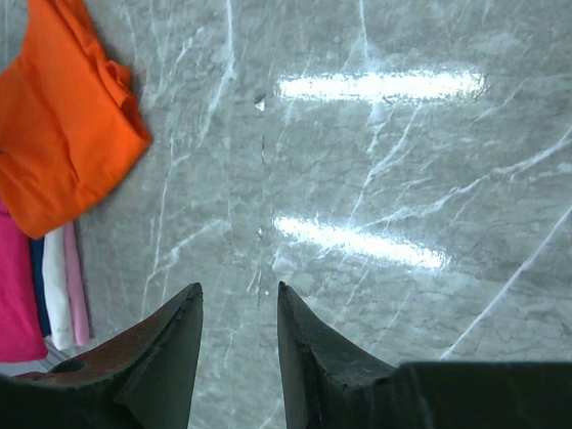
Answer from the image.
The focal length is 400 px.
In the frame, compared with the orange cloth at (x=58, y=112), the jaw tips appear lower.
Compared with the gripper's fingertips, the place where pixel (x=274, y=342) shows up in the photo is lower.
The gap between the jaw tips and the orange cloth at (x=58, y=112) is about 40 centimetres.
